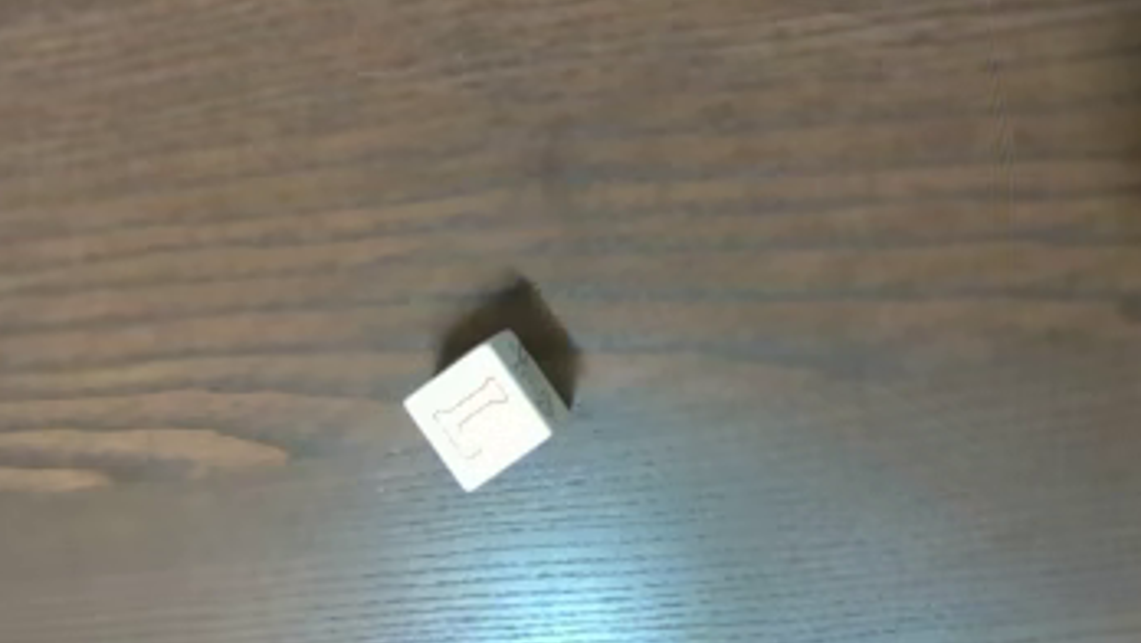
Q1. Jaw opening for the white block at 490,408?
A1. 3.4 cm

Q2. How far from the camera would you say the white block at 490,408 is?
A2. 28.1 cm

